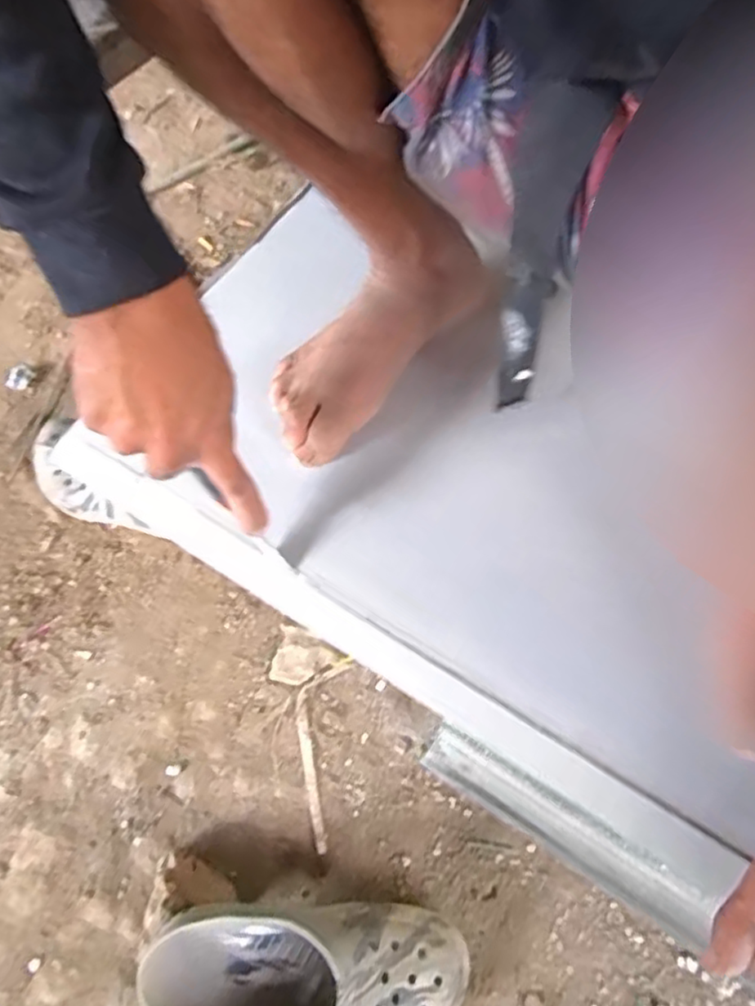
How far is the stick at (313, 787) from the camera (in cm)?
64.5
